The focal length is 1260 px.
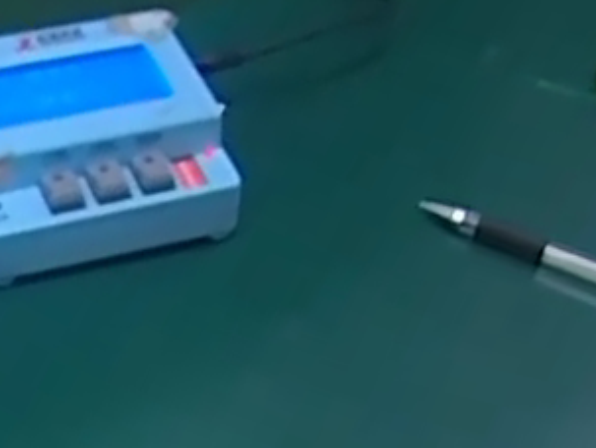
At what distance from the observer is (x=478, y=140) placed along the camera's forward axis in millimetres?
661

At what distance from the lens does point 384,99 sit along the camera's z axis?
24.25 inches

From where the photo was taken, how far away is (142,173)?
1.559 feet

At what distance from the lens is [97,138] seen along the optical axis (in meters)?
0.467

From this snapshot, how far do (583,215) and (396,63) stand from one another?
0.182m

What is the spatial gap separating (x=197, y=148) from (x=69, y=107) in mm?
51

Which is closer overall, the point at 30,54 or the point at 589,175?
the point at 30,54

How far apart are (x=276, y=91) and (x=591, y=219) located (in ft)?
0.759

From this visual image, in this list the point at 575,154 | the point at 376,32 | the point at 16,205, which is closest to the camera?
the point at 16,205

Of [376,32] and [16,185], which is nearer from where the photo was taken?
[16,185]

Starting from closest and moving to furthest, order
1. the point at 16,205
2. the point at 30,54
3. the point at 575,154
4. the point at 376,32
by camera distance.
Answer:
the point at 16,205, the point at 30,54, the point at 376,32, the point at 575,154

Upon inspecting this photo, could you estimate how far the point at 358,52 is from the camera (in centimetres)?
58.4

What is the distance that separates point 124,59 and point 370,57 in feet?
0.447

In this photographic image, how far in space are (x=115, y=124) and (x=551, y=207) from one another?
0.323 m

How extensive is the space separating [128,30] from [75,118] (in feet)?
0.204

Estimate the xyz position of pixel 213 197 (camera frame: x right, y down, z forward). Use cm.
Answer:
(-3.2, -1.0, 47.9)

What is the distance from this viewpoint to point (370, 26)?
0.576 metres

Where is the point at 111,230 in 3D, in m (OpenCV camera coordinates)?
(-0.070, 0.003, 0.473)

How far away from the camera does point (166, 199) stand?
471 mm

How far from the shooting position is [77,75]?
0.496m

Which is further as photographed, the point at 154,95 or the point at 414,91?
the point at 414,91

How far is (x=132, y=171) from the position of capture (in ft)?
1.554

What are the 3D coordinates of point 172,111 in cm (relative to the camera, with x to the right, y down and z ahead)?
(-4.8, -4.3, 47.8)
